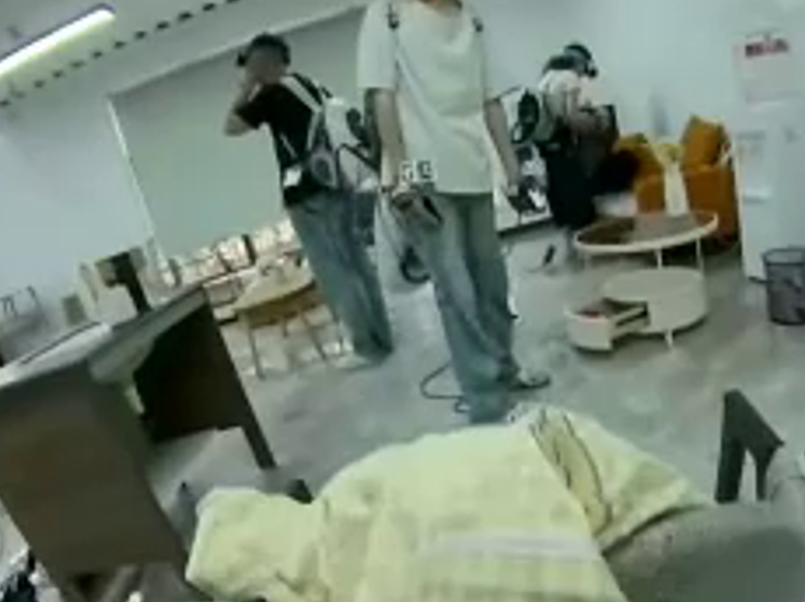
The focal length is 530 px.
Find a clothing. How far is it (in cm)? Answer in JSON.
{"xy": [330, 229], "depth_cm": 238.8}
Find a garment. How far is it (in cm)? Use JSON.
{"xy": [463, 253], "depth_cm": 167.4}
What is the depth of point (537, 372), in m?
2.080
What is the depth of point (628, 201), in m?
3.007
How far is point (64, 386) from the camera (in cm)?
102.4
